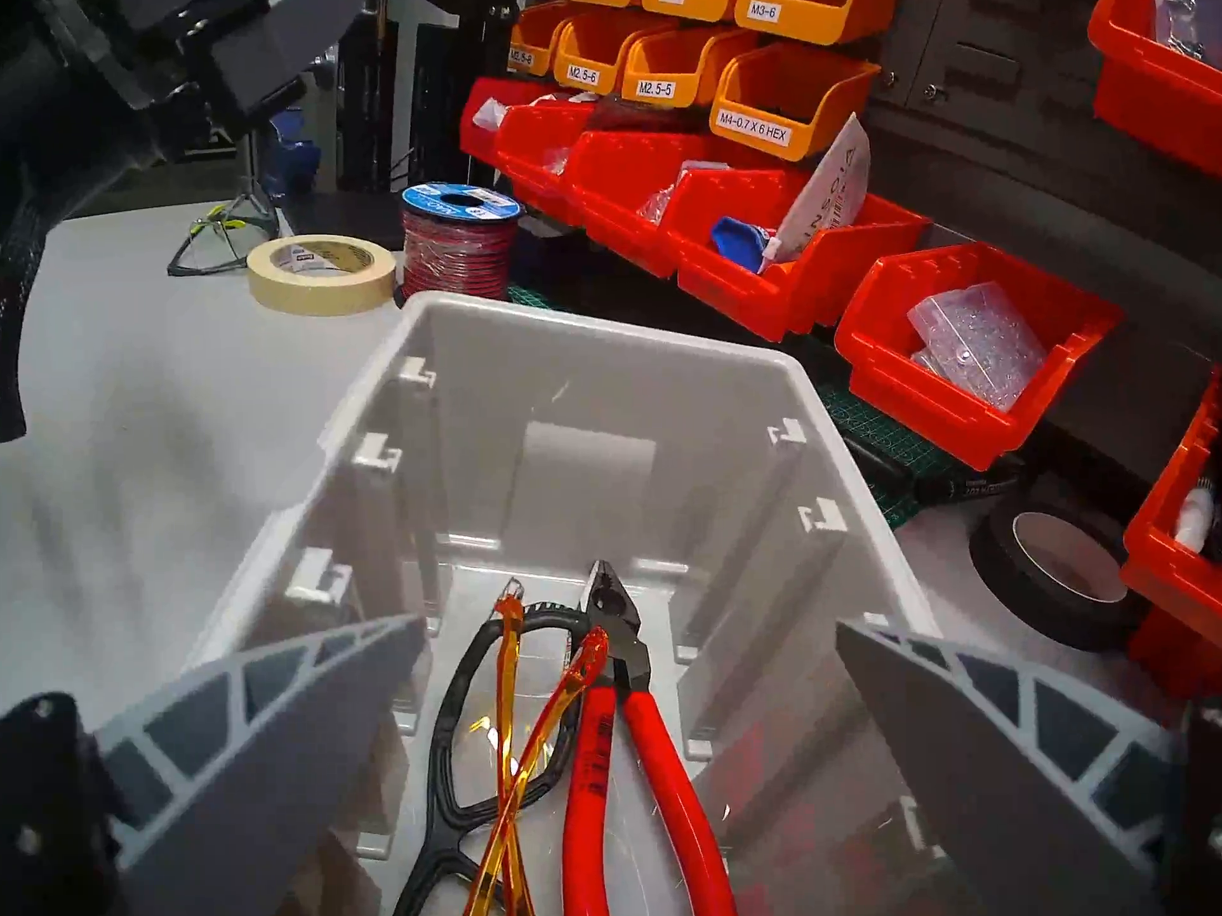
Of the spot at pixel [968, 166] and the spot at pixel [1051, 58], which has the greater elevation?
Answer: the spot at pixel [1051, 58]
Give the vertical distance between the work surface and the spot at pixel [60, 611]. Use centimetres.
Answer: about 0.0 cm
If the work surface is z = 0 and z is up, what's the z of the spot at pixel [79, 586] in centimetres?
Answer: about 0.0 cm
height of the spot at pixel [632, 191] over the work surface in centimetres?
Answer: about 11.3 cm
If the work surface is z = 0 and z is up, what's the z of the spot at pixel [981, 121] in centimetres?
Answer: about 22.4 cm
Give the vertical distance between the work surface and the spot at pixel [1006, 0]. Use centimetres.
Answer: about 30.4 cm
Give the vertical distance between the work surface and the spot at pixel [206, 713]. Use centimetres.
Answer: about 14.8 cm
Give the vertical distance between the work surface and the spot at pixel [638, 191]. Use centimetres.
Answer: about 11.3 cm
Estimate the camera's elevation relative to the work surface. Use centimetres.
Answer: about 22.3 cm
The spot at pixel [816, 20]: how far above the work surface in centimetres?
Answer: about 25.3 cm
